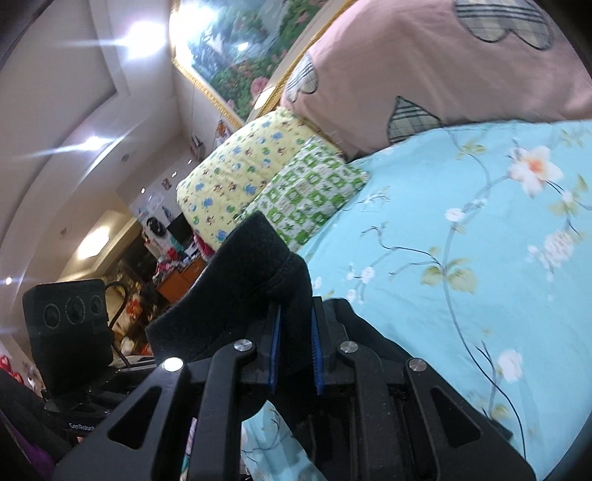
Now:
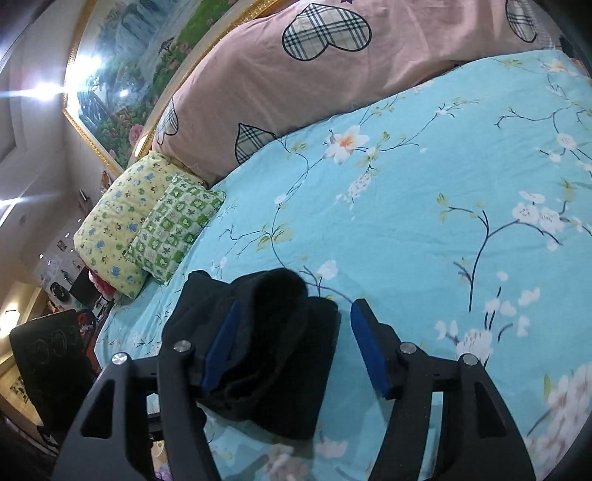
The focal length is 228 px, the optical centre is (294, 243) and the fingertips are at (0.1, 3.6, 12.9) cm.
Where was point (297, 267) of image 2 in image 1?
[474, 340]
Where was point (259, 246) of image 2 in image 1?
[425, 279]
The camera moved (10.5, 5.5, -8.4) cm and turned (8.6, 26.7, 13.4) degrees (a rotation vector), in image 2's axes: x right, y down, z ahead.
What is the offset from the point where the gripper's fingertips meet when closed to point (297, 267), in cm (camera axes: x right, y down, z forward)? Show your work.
Match in image 1: (474, 340)
Lens distortion: too large to triangulate
Estimated depth ≈ 28.3 cm
Right of the camera = (x − centre x) × depth ÷ focal length = (297 − 294) × 28.3 ÷ 228 = 0.4 cm
Down from the camera = (y − centre y) × depth ÷ focal length = (267 − 243) × 28.3 ÷ 228 = 3.0 cm
From the fingertips = (right, down, depth) − fingertips = (0.4, 3.0, 28.3) − (0.1, 3.6, 12.9) = (0.3, -0.6, 15.4) cm
Is that point where the fingertips would close? no
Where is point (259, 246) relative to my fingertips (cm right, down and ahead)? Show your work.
Match in image 1: (425, 279)
Lens distortion: too large to triangulate
Estimated depth ≈ 37.8 cm
Right of the camera = (x − centre x) × depth ÷ focal length = (259 − 294) × 37.8 ÷ 228 = -5.8 cm
Down from the camera = (y − centre y) × depth ÷ focal length = (246 − 243) × 37.8 ÷ 228 = 0.5 cm
From the fingertips = (right, down, depth) − fingertips = (-5.8, 0.5, 37.8) − (0.1, 3.6, 12.9) = (-5.9, -3.1, 24.9) cm
Is that point where the fingertips would close? no
